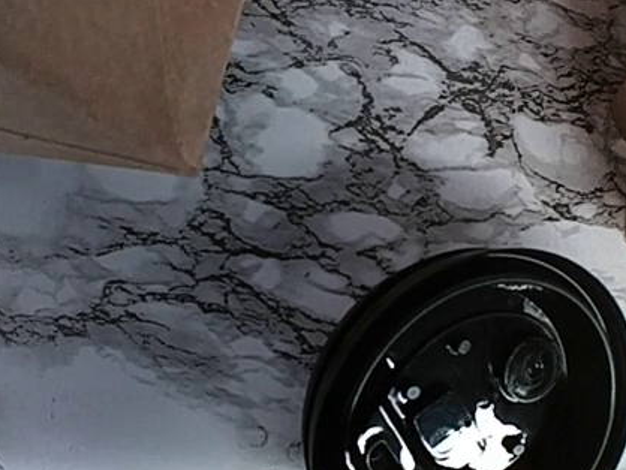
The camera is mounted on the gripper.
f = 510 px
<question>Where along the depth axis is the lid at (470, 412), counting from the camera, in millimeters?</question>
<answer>122 millimeters.</answer>
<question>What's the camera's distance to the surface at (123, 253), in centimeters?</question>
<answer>13.3 centimeters.</answer>
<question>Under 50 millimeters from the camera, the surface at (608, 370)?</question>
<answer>No.</answer>
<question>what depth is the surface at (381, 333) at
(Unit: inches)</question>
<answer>4.2 inches.</answer>
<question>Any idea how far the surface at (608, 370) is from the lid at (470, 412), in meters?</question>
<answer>0.040 meters.</answer>
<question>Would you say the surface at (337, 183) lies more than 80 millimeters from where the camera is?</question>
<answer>Yes.</answer>
